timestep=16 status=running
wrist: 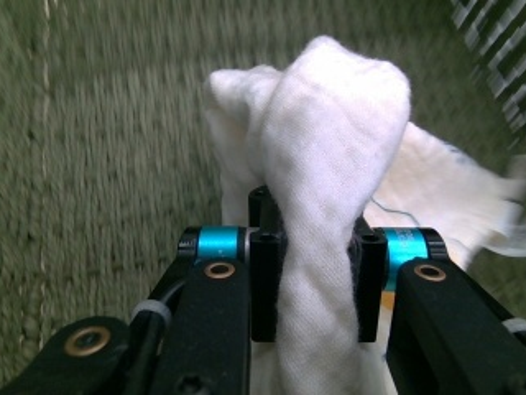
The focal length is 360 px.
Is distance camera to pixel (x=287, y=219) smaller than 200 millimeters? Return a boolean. True
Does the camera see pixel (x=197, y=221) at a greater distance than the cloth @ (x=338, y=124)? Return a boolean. True
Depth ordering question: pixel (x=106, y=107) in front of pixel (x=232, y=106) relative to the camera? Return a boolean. False
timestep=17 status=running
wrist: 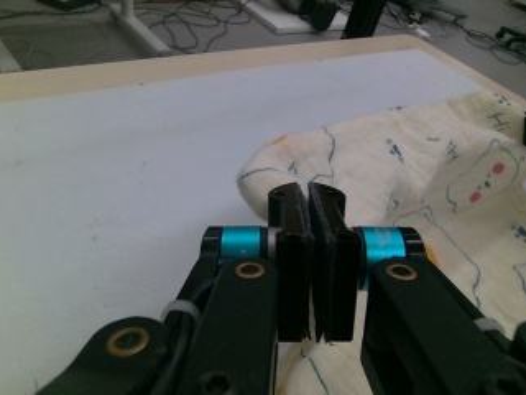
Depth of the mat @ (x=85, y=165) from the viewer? 221 millimeters
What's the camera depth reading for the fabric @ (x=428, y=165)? 193 millimeters
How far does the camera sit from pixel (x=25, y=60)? 1399 millimeters
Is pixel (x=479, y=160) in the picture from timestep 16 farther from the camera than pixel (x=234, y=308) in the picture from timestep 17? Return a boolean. True
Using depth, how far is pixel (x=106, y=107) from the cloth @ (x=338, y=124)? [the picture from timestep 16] 148 millimeters
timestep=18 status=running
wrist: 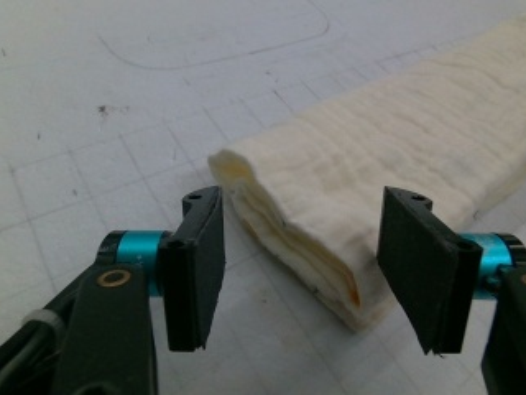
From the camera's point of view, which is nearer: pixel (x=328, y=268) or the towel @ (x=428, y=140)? Pixel (x=328, y=268)
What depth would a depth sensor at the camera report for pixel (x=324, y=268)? 101 millimeters
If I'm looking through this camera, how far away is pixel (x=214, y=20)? 214 millimeters
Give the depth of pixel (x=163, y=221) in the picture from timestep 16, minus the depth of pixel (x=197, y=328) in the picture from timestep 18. 95 millimeters
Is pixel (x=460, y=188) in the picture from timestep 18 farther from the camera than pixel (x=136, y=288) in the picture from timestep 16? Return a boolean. False
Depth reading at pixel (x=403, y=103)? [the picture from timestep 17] 369 millimeters
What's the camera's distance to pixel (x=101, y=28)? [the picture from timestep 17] 1700 millimeters
